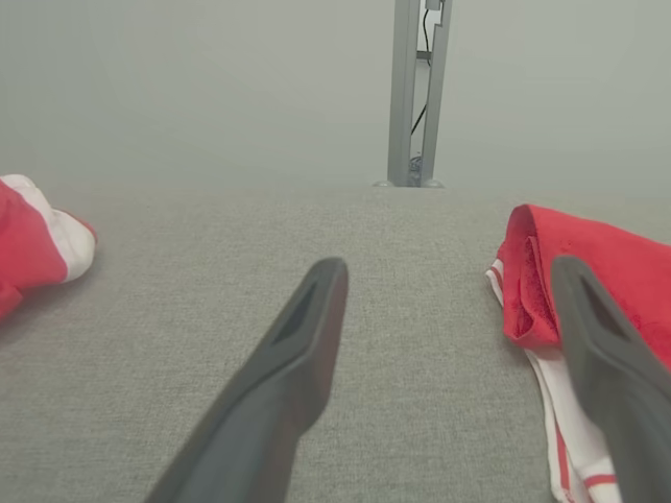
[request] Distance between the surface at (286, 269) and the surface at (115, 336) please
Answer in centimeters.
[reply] Just about 9.6 cm.
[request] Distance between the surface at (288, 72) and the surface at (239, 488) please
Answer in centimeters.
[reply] Just about 69.3 cm.
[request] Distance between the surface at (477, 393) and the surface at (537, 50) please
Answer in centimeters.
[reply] Just about 58.9 cm.
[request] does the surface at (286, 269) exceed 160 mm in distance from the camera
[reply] yes
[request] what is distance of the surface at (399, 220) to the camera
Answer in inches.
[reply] It's roughly 15.7 in from the lens.
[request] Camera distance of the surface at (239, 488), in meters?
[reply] Its depth is about 0.066 m.
